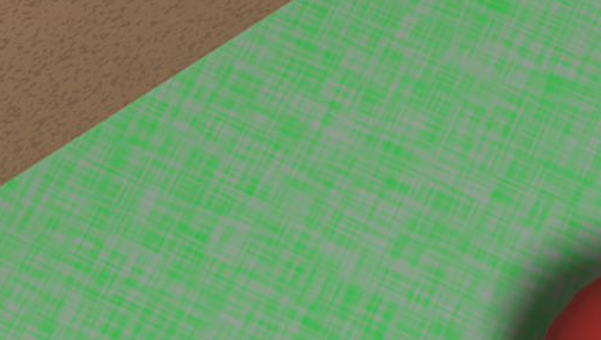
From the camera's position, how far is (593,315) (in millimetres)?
403

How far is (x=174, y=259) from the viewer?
468mm

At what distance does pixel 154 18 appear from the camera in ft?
1.45

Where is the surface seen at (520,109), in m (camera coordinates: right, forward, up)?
(0.070, 0.487, 0.019)

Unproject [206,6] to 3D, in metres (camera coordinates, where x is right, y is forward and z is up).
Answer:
(-0.028, 0.457, 0.049)

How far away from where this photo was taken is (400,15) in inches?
19.55

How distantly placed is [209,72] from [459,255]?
3.87 inches

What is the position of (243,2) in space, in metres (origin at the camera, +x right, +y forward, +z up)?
(-0.018, 0.473, 0.052)

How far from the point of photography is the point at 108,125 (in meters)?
0.48

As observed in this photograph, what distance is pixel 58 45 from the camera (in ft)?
1.37

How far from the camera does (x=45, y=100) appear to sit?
442mm

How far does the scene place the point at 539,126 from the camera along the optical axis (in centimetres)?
48.5

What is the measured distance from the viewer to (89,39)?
426mm
